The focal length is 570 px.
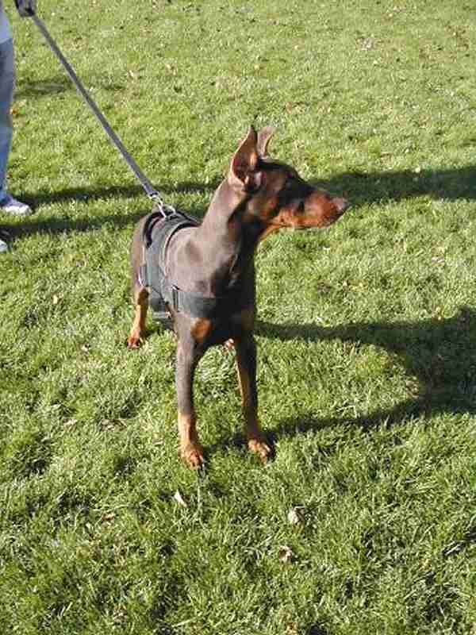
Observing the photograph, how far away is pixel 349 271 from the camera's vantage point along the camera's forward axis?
4.94m

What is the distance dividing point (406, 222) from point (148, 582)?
417 centimetres

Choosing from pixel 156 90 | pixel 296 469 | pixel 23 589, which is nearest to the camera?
pixel 23 589

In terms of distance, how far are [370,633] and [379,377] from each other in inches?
66.3

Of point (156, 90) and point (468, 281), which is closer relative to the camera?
point (468, 281)

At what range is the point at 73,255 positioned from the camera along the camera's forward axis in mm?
5062

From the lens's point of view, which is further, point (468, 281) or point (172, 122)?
point (172, 122)

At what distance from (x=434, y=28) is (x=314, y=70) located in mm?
5051

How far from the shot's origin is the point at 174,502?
309cm

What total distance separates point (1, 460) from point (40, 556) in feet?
2.38

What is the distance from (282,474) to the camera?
10.5ft

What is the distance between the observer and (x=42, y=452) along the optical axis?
11.1 ft

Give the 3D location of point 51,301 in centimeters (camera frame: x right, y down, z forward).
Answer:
(-150, -13, 458)

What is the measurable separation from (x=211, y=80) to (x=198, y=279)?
7.46 meters

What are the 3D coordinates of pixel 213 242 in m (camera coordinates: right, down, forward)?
(-0.12, -0.35, 2.69)

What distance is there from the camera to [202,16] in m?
13.0

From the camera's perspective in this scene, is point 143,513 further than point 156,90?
No

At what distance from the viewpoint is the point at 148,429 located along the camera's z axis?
11.5 feet

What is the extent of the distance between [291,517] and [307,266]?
2.51m

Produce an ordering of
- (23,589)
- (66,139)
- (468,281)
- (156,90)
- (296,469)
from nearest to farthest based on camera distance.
1. (23,589)
2. (296,469)
3. (468,281)
4. (66,139)
5. (156,90)

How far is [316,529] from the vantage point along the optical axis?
2959 millimetres

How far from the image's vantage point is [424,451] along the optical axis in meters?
3.32

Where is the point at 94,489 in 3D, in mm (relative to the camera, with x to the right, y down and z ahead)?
(-797, 956, 3172)
